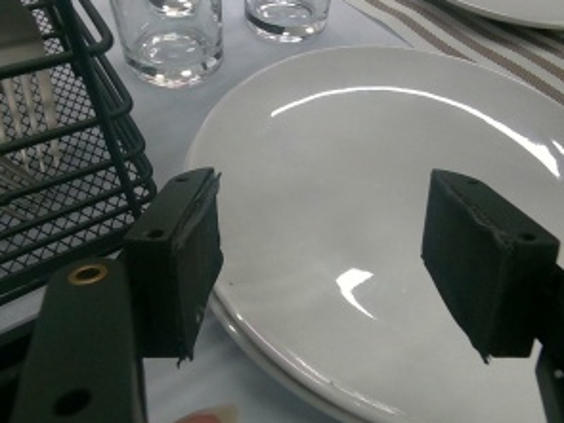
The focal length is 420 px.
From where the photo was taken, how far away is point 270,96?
21.3cm

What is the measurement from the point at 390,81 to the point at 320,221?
0.340 ft

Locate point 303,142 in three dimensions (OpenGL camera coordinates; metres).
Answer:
(0.011, 0.034, -0.207)

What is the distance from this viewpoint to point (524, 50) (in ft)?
0.935

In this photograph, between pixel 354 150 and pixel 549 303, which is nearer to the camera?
pixel 549 303

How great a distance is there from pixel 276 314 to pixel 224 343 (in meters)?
0.021

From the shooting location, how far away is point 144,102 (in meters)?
0.229

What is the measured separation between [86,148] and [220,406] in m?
0.139

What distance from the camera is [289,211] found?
7.19 inches

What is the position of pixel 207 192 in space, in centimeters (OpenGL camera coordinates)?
(-1.7, 0.4, -9.6)

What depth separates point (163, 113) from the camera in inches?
8.81

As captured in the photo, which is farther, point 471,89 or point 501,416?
point 471,89

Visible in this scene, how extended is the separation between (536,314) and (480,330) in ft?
0.035

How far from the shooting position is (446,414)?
0.130 m

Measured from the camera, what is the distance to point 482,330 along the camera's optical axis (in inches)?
3.14

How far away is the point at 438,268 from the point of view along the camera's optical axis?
0.098 meters

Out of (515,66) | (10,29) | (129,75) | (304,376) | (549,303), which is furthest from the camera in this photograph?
(515,66)

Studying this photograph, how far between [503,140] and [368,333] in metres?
0.136

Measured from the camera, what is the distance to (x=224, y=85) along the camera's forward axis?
0.794 feet

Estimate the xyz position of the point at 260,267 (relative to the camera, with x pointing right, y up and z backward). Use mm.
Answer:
(-8, -22, -163)

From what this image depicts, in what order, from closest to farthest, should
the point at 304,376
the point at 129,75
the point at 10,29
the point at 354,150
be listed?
1. the point at 304,376
2. the point at 10,29
3. the point at 354,150
4. the point at 129,75

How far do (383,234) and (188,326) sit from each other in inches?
4.58

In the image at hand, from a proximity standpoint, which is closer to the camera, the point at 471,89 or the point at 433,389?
the point at 433,389
